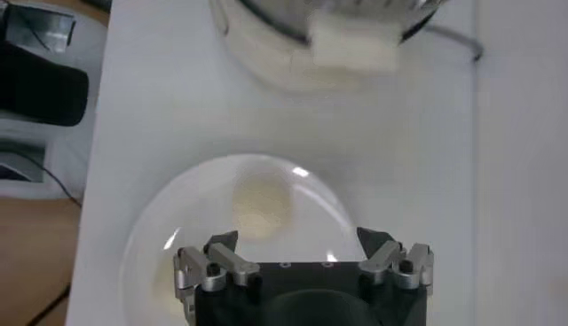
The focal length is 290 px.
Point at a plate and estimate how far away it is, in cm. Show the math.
Position in the image: (214, 200)
Endpoints: (121, 269), (333, 193)
Size in pixels = √((333 − 121)² + (269 − 193)²) = 225 px
Physical size ≈ 28.8 cm
Distance = focal length × physical size / size in pixels = 290 × 28.8 / 225 = 37.1 cm
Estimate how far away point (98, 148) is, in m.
0.385
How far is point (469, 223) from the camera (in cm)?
47.1
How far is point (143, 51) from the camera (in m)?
0.410
